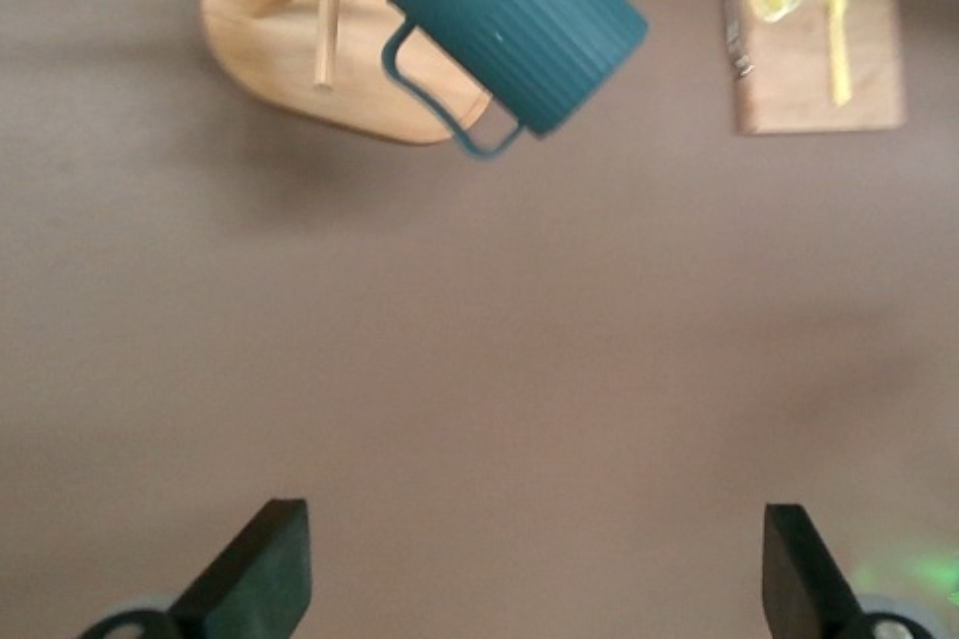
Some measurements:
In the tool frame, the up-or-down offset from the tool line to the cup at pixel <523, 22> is 13.5 cm up.
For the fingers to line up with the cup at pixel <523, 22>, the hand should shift 1.8 cm to the left.
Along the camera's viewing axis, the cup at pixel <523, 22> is 33.0 cm out.
